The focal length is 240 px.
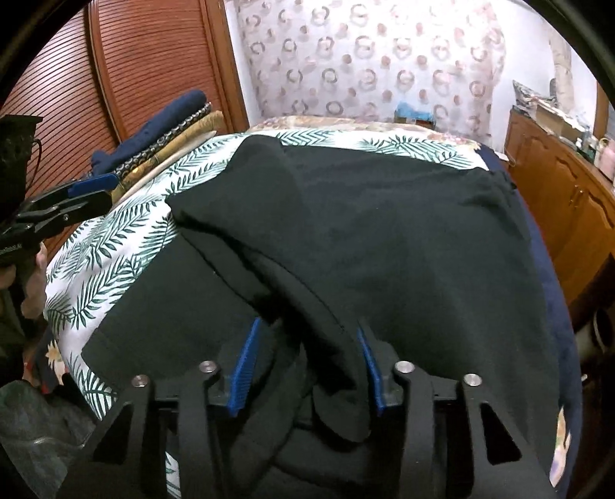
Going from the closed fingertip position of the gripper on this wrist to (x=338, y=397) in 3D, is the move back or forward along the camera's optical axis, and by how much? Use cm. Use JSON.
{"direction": "back", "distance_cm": 3.7}

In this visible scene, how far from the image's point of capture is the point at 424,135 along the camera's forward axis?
1062 millimetres

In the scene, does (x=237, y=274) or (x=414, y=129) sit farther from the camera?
(x=414, y=129)

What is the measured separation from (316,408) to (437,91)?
2.161 m

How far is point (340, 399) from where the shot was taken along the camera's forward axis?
0.091m

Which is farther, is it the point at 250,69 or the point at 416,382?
the point at 250,69

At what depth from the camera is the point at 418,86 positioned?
1.362m

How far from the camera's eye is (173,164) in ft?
1.091

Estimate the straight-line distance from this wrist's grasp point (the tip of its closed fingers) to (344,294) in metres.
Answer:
0.028

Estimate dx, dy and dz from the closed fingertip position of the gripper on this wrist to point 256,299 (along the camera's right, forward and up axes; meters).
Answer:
(-0.031, 0.008, 0.016)

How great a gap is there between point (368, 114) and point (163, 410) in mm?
2212

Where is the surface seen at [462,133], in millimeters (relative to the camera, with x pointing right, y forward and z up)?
(1301, 1467, 1094)

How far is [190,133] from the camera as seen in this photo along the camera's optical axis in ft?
1.181

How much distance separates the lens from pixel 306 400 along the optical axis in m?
0.099

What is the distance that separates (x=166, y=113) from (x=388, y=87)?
1.882m

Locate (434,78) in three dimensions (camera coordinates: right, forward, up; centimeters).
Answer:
(100.6, 125.0, 146.4)

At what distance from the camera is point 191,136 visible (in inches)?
14.38

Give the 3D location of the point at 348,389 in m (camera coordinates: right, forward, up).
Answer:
(0.018, 0.091, -0.054)

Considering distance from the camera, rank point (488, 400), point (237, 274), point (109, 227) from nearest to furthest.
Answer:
point (488, 400), point (237, 274), point (109, 227)

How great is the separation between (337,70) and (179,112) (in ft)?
5.978

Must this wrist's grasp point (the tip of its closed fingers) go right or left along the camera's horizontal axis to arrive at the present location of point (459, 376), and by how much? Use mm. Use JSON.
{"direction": "right", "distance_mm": 68}

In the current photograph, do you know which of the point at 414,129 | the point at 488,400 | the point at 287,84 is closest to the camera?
the point at 488,400

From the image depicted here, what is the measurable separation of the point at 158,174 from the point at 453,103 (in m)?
2.092

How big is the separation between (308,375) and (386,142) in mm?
299

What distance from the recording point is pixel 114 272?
183 mm

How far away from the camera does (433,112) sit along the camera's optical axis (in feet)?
4.804

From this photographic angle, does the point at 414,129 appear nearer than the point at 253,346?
No
